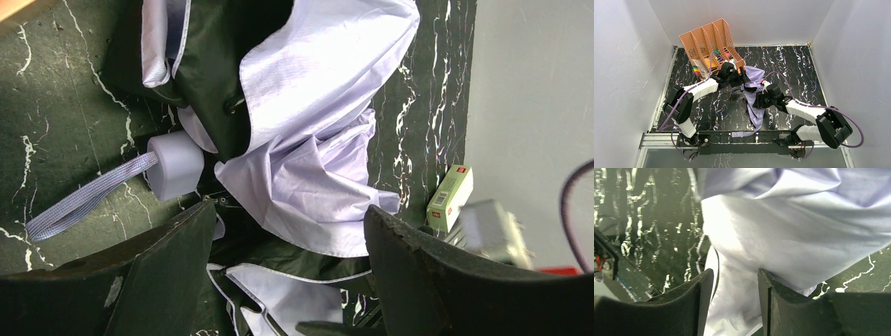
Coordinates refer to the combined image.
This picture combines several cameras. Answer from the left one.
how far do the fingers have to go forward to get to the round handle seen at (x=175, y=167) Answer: 2.5 cm
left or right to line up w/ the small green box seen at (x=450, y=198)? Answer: Right
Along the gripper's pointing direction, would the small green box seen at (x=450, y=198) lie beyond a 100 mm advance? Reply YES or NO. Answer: YES
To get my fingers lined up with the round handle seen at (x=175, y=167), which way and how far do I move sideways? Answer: Left 6.1 cm
